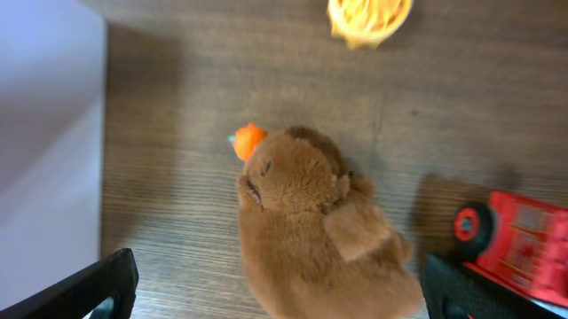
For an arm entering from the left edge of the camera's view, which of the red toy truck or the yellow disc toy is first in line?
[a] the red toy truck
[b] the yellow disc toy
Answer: [b] the yellow disc toy
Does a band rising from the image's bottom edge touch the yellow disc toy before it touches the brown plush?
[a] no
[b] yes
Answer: [a] no
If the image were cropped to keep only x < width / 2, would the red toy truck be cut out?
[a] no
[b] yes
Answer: [b] yes
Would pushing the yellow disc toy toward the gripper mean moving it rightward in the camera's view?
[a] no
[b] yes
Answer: [a] no
